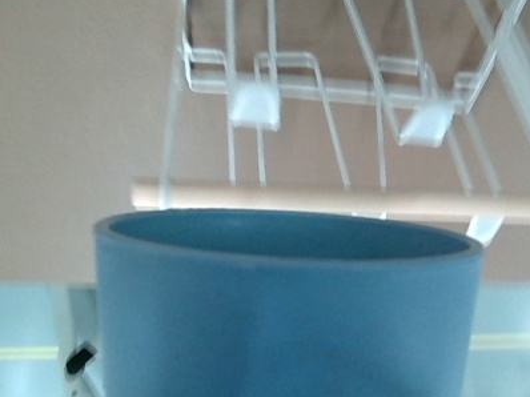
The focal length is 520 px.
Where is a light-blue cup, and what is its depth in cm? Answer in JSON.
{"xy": [285, 349], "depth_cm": 7.4}
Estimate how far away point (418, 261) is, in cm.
7.9
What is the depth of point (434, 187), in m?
0.527
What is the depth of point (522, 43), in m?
0.341
